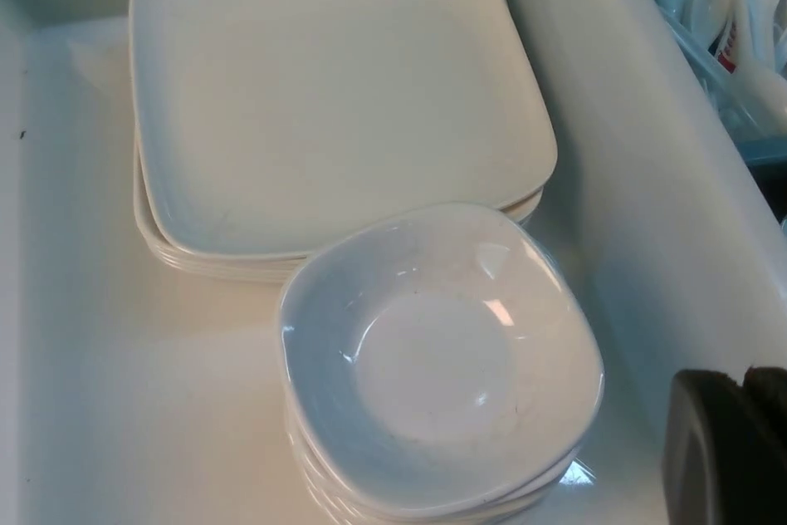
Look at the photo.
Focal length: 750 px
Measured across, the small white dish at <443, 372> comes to 12.7 centimeters.
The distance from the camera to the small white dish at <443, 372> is 33.0 centimeters.
